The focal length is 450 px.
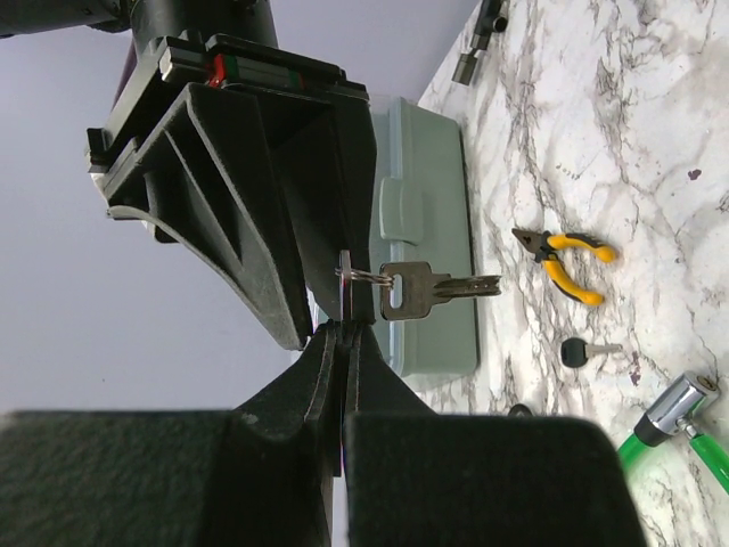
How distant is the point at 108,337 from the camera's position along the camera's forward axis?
704mm

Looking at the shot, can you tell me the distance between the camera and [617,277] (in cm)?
36.3

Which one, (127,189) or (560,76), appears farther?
(560,76)

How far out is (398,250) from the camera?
22.15 inches

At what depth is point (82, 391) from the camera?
0.678 m

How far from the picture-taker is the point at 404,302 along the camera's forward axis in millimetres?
140

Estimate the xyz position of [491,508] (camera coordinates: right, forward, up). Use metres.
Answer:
(0.008, 0.030, -0.015)

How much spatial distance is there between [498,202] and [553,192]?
0.110 meters

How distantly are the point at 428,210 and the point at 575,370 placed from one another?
11.48 inches

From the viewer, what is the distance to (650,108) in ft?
1.150

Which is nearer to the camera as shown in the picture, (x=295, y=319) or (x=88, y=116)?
(x=295, y=319)

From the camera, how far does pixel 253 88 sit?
13.6 cm

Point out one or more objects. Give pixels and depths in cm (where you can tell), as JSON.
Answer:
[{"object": "silver key", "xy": [410, 288], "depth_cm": 14.1}, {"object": "ring", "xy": [361, 274]}]

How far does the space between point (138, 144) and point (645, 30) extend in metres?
0.406

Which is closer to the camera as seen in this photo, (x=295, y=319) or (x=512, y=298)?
(x=295, y=319)

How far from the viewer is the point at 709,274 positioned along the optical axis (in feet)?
0.947

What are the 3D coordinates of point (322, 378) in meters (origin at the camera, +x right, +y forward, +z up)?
(-0.010, 0.097, -0.022)

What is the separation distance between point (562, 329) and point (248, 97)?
1.226 feet
